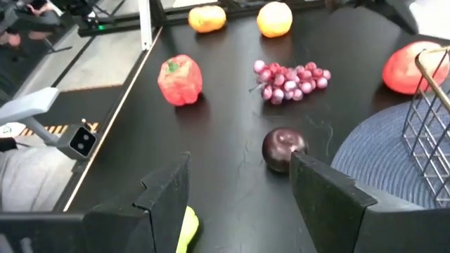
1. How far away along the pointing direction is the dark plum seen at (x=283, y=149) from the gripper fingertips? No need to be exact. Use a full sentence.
The fingertips would come level with the dark plum seen at (x=283, y=149) after a forward move of 16 centimetres.
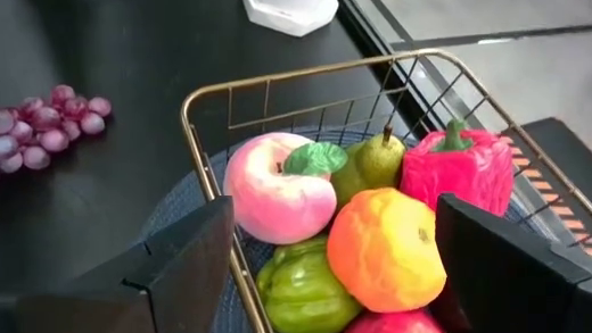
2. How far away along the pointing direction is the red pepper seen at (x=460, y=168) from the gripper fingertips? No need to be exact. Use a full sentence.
The fingertips would come level with the red pepper seen at (x=460, y=168) after a forward move of 11 centimetres.
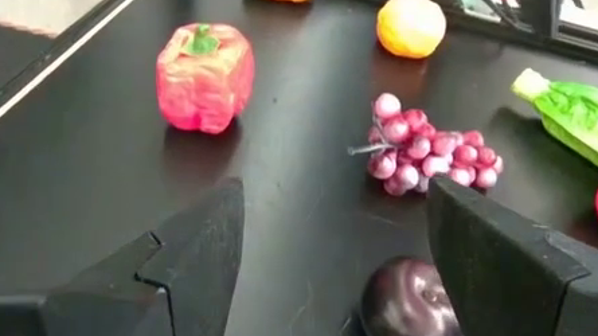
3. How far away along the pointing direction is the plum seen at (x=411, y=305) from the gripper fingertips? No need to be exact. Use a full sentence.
The fingertips would come level with the plum seen at (x=411, y=305) after a forward move of 9 centimetres.
